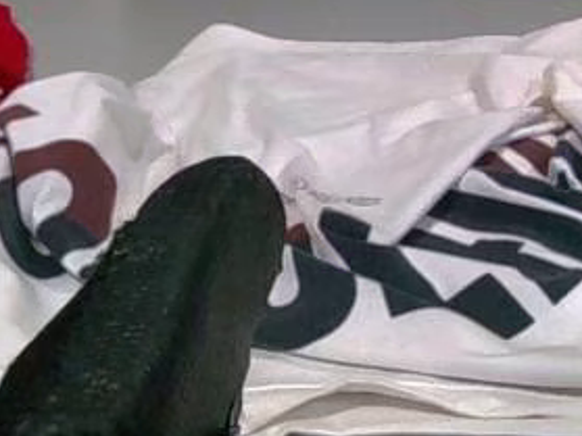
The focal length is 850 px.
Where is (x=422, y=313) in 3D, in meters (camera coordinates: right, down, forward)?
(0.048, 0.035, 0.312)

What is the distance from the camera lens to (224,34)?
70.6 centimetres

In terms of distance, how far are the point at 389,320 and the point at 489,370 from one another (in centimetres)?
4.4

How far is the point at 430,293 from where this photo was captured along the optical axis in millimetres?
332

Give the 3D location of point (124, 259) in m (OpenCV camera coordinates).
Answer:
(-0.015, 0.004, 0.079)

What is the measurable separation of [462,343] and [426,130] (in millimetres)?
204

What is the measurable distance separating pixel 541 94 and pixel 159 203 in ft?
1.448

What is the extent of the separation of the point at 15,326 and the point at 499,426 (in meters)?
0.186

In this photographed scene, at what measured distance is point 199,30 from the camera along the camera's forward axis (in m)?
0.795

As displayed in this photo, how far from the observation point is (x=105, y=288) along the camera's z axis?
7.5 cm

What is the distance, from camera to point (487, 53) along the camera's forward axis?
593 millimetres

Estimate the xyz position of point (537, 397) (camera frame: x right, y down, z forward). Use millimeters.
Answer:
(80, 58, 276)

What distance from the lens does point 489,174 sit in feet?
1.352

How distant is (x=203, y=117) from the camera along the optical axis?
1.769ft

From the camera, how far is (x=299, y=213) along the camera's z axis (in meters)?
0.392

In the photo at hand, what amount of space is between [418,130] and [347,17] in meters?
0.347

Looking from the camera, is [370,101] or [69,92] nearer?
[69,92]

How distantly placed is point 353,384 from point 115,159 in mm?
202

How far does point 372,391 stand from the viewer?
0.930 feet
